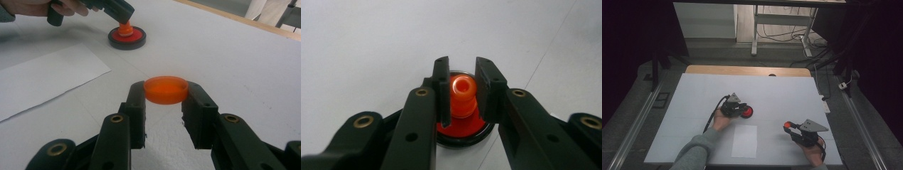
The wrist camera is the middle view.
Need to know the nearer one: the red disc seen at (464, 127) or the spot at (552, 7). the red disc seen at (464, 127)
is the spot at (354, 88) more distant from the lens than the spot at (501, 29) no
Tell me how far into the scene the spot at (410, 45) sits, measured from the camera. 0.17 metres
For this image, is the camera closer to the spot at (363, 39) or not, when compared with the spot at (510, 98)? no
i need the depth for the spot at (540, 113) 0.06 metres
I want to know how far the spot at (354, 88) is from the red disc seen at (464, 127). 0.10 metres
